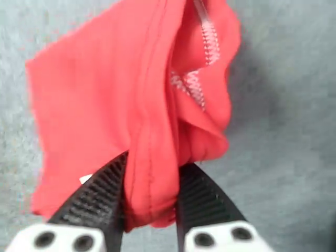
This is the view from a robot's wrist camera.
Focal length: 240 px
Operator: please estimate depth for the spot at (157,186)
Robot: I'd estimate 4.0 in.
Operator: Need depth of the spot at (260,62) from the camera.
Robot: 7.4 in, roughly.
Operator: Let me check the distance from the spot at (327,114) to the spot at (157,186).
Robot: Somewhere around 6.0 in.
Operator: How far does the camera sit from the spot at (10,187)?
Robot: Estimated at 9.2 in.
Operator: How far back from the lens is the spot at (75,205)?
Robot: I'd estimate 3.5 in.
